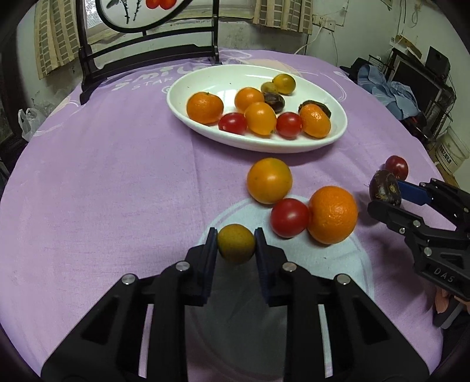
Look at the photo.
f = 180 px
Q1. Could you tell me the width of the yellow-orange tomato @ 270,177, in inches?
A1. 1.5 inches.

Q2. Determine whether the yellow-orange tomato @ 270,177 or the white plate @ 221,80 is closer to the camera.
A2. The yellow-orange tomato.

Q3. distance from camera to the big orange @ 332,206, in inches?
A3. 4.5 inches.

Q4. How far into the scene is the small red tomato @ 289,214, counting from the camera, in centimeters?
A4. 12.5 centimeters.

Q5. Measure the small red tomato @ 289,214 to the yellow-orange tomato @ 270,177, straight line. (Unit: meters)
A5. 0.031 meters.

